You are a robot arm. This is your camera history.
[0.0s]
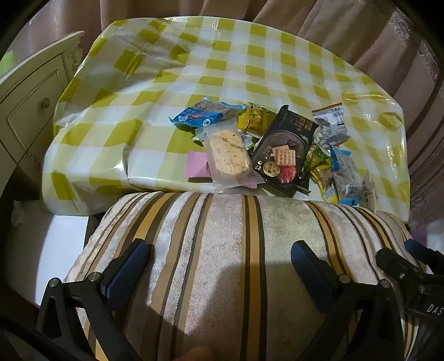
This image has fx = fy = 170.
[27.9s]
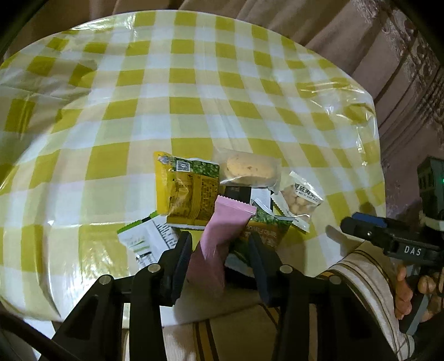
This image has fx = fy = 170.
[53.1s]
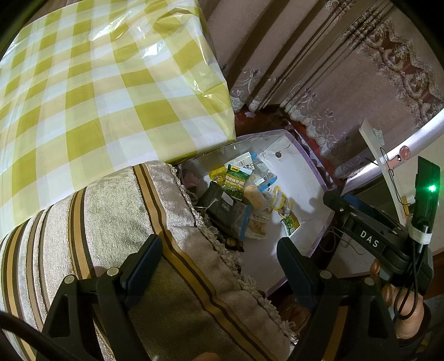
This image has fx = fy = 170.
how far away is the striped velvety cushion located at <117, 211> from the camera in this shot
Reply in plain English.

It's roughly 11.9 centimetres from the lens.

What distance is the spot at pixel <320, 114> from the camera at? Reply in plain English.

Approximately 121.3 centimetres.

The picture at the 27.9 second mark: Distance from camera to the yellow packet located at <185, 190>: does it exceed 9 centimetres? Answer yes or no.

Yes

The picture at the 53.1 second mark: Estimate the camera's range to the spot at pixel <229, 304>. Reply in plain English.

It's 9.8 centimetres away.

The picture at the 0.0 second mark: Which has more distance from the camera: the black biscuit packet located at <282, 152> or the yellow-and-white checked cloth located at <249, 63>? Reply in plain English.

The yellow-and-white checked cloth is the more distant one.

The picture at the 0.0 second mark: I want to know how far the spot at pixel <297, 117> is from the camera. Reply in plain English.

Approximately 20.5 centimetres.

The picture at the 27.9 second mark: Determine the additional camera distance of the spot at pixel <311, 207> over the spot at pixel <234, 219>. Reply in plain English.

Approximately 7.1 centimetres.

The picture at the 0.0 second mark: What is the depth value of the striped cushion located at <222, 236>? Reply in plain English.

11.5 centimetres.

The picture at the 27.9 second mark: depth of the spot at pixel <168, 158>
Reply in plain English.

Roughly 17.5 centimetres from the viewpoint.

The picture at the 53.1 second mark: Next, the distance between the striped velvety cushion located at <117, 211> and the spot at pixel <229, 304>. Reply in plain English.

My estimate is 11.0 centimetres.

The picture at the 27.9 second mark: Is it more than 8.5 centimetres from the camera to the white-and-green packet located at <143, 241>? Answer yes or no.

Yes

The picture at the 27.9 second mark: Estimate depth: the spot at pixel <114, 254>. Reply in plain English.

Looks like 13.3 centimetres.

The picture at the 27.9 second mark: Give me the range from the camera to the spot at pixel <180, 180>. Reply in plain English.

15.2 centimetres or so.

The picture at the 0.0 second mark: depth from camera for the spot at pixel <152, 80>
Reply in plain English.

That's 32.4 centimetres.

